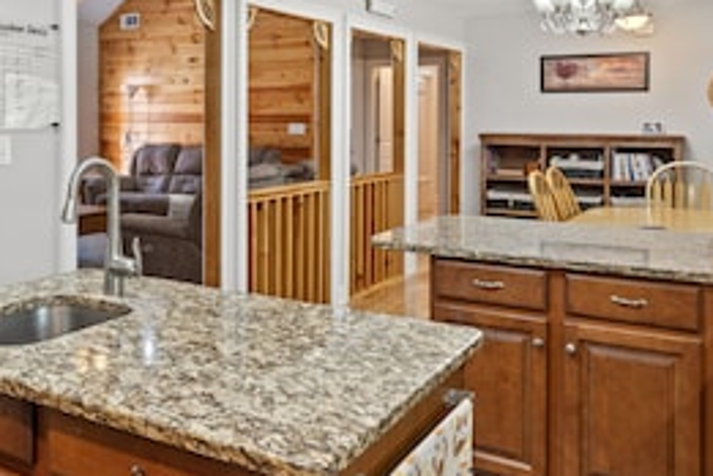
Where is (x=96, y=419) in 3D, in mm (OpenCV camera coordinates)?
(-425, 291, 1324)

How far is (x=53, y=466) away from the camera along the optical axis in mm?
1417

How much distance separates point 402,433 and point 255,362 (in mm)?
302

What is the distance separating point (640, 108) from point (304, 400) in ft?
21.4

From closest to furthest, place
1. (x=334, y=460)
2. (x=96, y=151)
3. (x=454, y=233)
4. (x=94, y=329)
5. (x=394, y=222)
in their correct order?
(x=334, y=460), (x=94, y=329), (x=454, y=233), (x=394, y=222), (x=96, y=151)

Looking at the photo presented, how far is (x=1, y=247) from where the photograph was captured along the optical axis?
305cm

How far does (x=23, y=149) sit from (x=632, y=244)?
7.57 ft

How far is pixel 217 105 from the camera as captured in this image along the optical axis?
4324mm

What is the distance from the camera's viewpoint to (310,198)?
17.8 ft

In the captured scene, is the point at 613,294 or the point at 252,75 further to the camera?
the point at 252,75

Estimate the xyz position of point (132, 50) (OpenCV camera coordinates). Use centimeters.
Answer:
(-223, -187, 771)

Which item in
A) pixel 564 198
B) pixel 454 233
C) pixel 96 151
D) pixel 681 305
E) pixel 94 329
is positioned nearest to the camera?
pixel 94 329

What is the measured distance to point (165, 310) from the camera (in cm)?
191

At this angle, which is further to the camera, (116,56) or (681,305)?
(116,56)

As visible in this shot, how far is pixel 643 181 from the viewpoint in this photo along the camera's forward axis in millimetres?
7089

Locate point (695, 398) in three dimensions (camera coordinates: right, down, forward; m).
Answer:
(0.97, 0.45, 2.52)

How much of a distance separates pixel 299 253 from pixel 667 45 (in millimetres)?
3863

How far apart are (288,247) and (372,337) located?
3562 millimetres

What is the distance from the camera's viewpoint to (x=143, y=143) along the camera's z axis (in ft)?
25.3

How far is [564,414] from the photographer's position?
2.71 m

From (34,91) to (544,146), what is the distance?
5184 millimetres

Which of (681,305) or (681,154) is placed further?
(681,154)

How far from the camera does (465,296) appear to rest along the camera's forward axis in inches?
110
